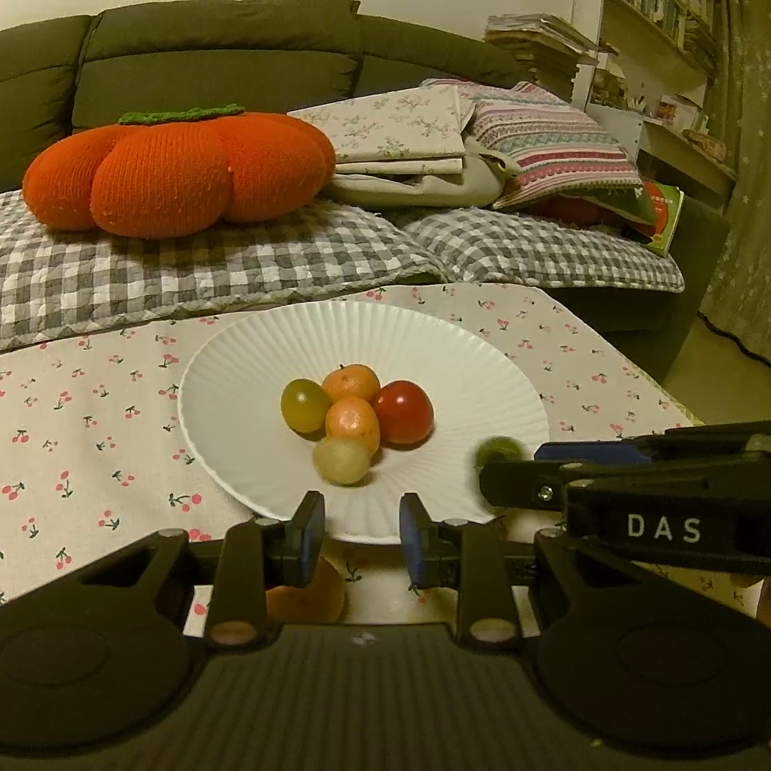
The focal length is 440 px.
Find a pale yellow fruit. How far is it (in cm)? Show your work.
Location: (342, 459)
Edges: (312, 458), (371, 463)
Size in pixels = √((371 − 312)² + (463 − 458)²) = 59 px
Physical size ≈ 3.0 cm
Depth = focal length × physical size ÷ size in pixels = 440 × 3.0 ÷ 59 = 22.4 cm
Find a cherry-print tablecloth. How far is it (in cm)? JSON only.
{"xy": [13, 450], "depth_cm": 21.9}
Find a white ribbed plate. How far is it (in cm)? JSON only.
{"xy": [226, 415], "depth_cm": 23.3}
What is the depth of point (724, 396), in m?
1.132
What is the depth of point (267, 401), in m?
0.264
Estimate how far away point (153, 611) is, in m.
0.061
